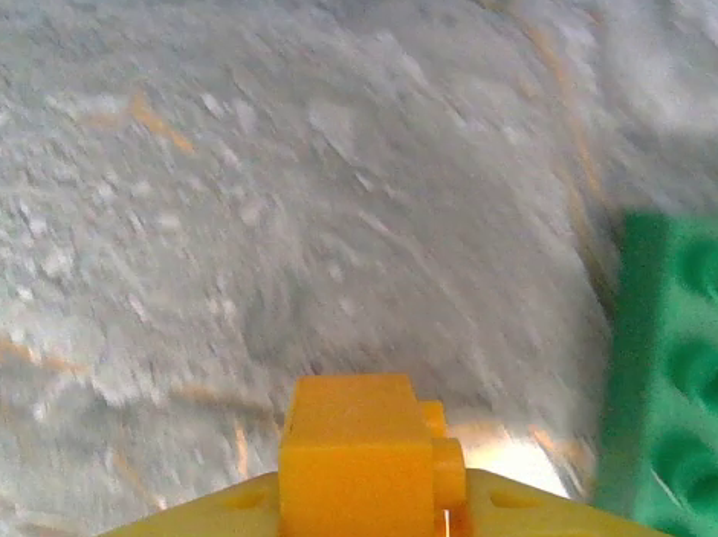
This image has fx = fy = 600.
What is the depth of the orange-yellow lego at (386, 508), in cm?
7.7
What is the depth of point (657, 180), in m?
0.104
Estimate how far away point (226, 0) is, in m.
0.102
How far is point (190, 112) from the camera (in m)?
0.106
